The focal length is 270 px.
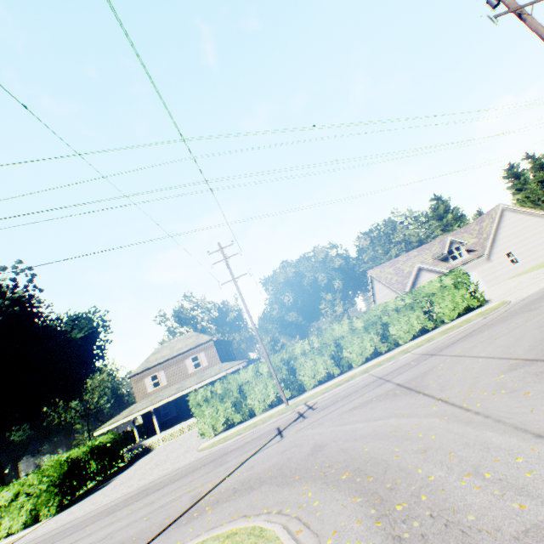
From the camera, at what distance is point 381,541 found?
13.3 feet

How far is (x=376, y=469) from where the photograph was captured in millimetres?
5875

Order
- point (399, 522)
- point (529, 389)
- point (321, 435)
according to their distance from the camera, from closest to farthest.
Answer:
point (399, 522)
point (529, 389)
point (321, 435)

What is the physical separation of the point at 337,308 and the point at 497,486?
3856cm

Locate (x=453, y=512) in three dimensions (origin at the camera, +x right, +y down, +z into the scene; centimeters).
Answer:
(263, 349, 394)

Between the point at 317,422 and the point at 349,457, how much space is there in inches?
170

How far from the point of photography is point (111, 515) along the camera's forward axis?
11.6 meters

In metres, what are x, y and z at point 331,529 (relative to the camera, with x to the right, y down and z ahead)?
(1.03, 4.48, 4.74)

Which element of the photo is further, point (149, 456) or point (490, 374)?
point (149, 456)

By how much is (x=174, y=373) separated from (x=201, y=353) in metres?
3.68

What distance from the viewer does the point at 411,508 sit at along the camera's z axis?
172 inches

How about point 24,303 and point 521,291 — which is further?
point 24,303

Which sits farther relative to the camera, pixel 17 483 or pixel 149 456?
pixel 149 456

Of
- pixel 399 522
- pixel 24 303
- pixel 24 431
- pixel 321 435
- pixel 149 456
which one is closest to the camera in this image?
pixel 399 522

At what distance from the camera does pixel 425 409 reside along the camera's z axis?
764 centimetres

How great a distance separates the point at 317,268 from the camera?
77812 millimetres

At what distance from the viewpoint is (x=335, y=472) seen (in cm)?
656

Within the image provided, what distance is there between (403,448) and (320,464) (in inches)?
92.2

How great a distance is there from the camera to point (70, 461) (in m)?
20.4

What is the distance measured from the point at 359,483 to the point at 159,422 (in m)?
30.6

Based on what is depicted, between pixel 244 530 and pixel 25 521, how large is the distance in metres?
21.6

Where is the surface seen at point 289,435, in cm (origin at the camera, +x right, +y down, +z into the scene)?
(71, 666, 1107)

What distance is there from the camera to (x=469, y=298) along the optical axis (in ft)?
65.2
